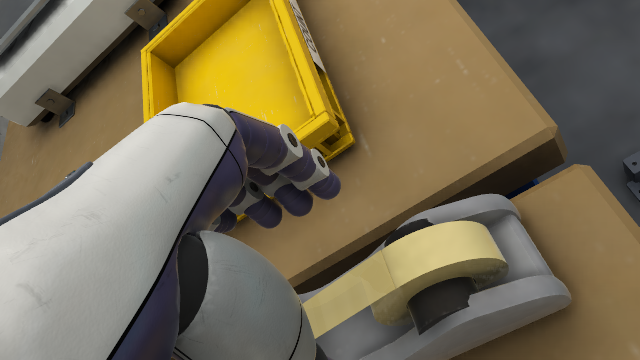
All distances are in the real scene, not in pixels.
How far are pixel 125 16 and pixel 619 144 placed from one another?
103.4cm

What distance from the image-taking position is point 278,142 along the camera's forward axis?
170 mm

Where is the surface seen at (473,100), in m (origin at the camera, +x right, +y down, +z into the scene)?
(0.097, -0.050, 0.290)

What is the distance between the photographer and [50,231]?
0.078m

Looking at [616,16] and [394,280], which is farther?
[616,16]

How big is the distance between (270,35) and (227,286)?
1.249 ft

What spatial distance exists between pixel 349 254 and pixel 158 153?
213 millimetres

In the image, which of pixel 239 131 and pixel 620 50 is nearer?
pixel 239 131

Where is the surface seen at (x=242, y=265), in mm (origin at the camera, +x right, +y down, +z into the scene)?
(-17, 19, 100)

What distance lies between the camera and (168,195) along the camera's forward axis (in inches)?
3.87

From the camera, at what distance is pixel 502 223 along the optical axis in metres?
0.228

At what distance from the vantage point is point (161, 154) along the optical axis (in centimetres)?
10.7

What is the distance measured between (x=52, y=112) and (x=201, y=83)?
0.361m

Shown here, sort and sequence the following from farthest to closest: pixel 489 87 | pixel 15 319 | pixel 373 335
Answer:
pixel 489 87 > pixel 373 335 > pixel 15 319

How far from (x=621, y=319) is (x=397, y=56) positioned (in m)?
0.221

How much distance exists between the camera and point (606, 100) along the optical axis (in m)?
1.085

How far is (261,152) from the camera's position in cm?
16.1

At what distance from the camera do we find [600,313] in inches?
8.24

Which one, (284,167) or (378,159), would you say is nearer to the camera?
(284,167)

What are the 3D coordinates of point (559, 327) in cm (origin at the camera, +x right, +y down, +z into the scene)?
(11.3, 7.0, 21.6)

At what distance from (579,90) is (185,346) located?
1259 millimetres

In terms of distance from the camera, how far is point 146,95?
1.520 feet

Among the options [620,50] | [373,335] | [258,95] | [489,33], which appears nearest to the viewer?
[373,335]
